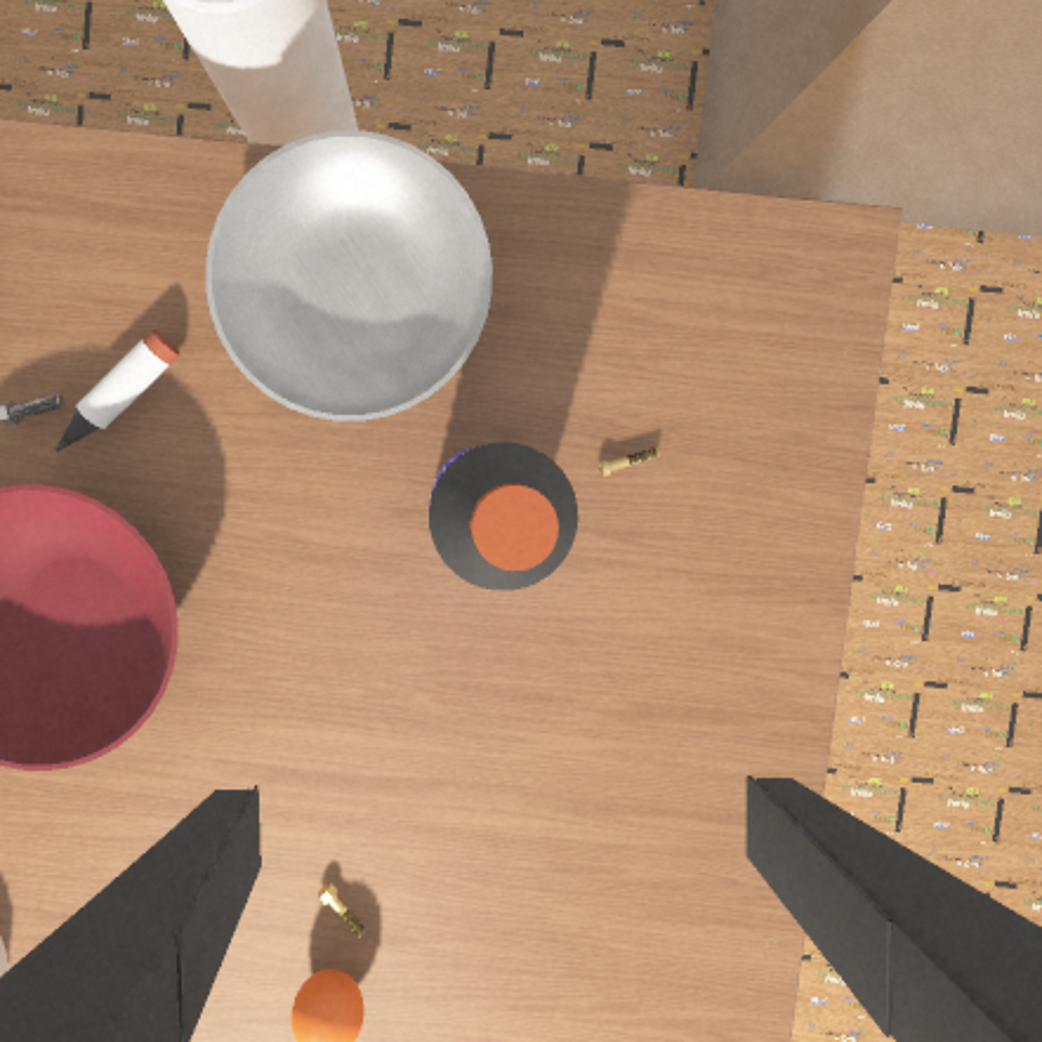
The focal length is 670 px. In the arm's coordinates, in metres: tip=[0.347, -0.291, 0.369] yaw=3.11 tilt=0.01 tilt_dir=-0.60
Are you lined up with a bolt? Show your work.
Bolt: at (625, 460)
Spot straight below the gripper: (457, 556)
Gap right in the image ≈ 0.093 m
Gap up in the image ≈ 0.052 m
Image right, in the arm's axes = (cos(yaw), sin(yaw)) = (cos(3.11), sin(3.11)) = (-1.000, 0.032)
Image up, in the arm's axes = (-sin(yaw), cos(yaw)) = (-0.032, -1.000)
Move = gap right × image right + gap up × image up = 0.093 × (-1.000, 0.032) + 0.052 × (-0.032, -1.000) = (-0.095, -0.049) m
New position = tip + move = (0.347, -0.291) + (-0.095, -0.049) = (0.252, -0.340) m
Length of the move = √((-0.095)² + (-0.049)²) = 0.107 m
Lined up (within 0.02 m)? 0.107 ≥ 0.02, so no
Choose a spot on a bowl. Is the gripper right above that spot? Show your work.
Bowl: at (350, 274)
Spot straight below the gripper: (457, 556)
Gap right in the image ≈ -0.055 m
Gap up in the image ≈ 0.157 m
Image right, in the arm's axes = (cos(yaw), sin(yaw)) = (cos(3.11), sin(3.11)) = (-1.000, 0.032)
Image up, in the arm's axes = (-sin(yaw), cos(yaw)) = (-0.032, -1.000)
Move = gap right × image right + gap up × image up = -0.055 × (-1.000, 0.032) + 0.157 × (-0.032, -1.000) = (0.050, -0.159) m
New position = tip + move = (0.347, -0.291) + (0.050, -0.159) = (0.397, -0.450) m
Length of the move = √(0.050² + (-0.159)²) = 0.167 m
Lined up (within 0.02 m)? 0.167 ≥ 0.02, so no
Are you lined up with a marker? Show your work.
Marker: at (121, 387)
Spot straight below the gripper: (457, 556)
Gap right in the image ≈ -0.177 m
Gap up in the image ≈ 0.097 m
Image right, in the arm's axes = (cos(yaw), sin(yaw)) = (cos(3.11), sin(3.11)) = (-1.000, 0.032)
Image up, in the arm's axes = (-sin(yaw), cos(yaw)) = (-0.032, -1.000)
Move = gap right × image right + gap up × image up = -0.177 × (-1.000, 0.032) + 0.097 × (-0.032, -1.000) = (0.174, -0.103) m
New position = tip + move = (0.347, -0.291) + (0.174, -0.103) = (0.521, -0.394) m
Length of the move = √(0.174² + (-0.103)²) = 0.202 m
Lined up (within 0.02 m)? 0.202 ≥ 0.02, so no
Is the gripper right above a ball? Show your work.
Ball: at (328, 1012)
Spot straight below the gripper: (457, 556)
Gap right in the image ≈ -0.075 m
Gap up in the image ≈ -0.236 m
Image right, in the arm's axes = (cos(yaw), sin(yaw)) = (cos(3.11), sin(3.11)) = (-1.000, 0.032)
Image up, in the arm's axes = (-sin(yaw), cos(yaw)) = (-0.032, -1.000)
Move = gap right × image right + gap up × image up = -0.075 × (-1.000, 0.032) + (-0.236) × (-0.032, -1.000) = (0.083, 0.234) m
New position = tip + move = (0.347, -0.291) + (0.083, 0.234) = (0.430, -0.057) m
Length of the move = √(0.083² + 0.234²) = 0.248 m
Lined up (within 0.02 m)? 0.248 ≥ 0.02, so no
